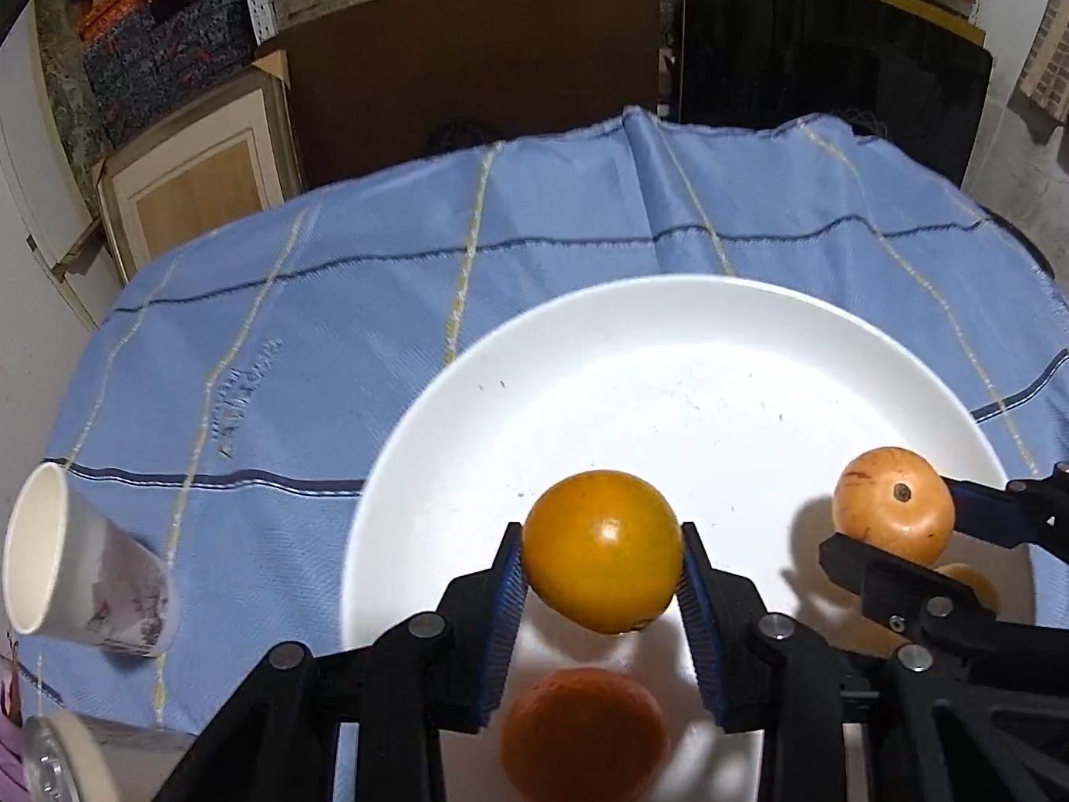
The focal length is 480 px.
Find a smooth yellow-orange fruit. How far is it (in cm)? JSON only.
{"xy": [603, 549], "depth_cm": 9.5}
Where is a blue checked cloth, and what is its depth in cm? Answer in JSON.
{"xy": [298, 345], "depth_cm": 23.3}
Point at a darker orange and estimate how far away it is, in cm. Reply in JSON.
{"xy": [584, 742], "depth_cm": 9.7}
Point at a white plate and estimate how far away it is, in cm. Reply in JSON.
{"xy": [684, 375], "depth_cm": 20.5}
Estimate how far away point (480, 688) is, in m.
0.067
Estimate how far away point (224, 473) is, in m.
0.184
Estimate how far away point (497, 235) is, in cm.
28.4
